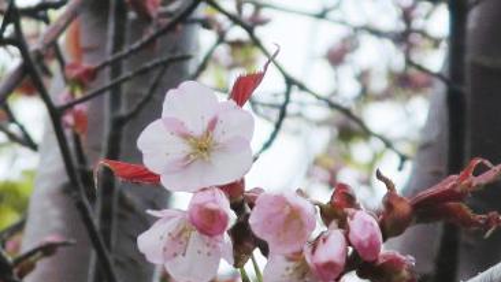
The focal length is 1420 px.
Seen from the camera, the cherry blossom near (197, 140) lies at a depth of 45 cm.
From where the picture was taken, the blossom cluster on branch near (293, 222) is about 41 cm away.
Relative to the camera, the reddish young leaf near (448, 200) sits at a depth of 44 cm.
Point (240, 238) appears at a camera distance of 43 cm.
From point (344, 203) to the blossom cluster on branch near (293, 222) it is 2 cm.
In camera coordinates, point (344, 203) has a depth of 43 cm.
